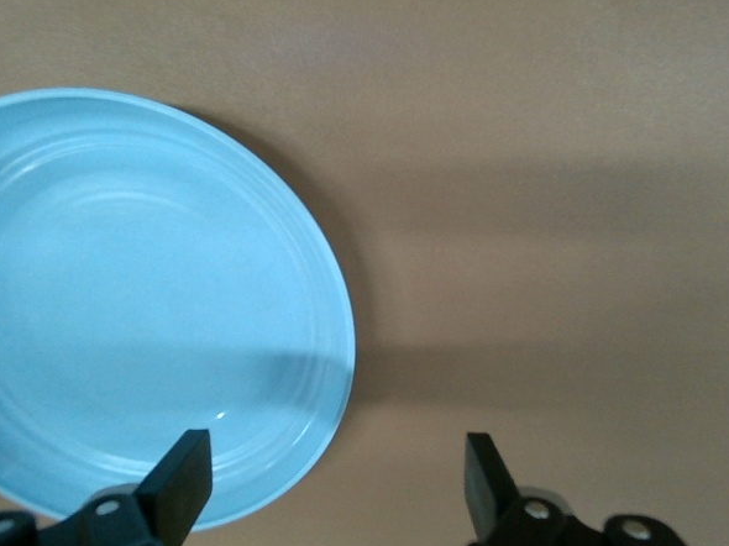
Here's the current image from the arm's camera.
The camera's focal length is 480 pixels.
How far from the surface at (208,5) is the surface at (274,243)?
approximately 0.095 m
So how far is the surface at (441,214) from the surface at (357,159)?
approximately 0.042 m
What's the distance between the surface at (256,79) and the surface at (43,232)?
approximately 0.112 m
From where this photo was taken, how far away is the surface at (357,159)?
approximately 0.199 m
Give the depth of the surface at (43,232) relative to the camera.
approximately 0.205 m
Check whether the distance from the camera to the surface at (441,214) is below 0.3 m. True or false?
true
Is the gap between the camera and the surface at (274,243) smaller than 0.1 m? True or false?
false
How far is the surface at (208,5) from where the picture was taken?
approximately 0.183 m
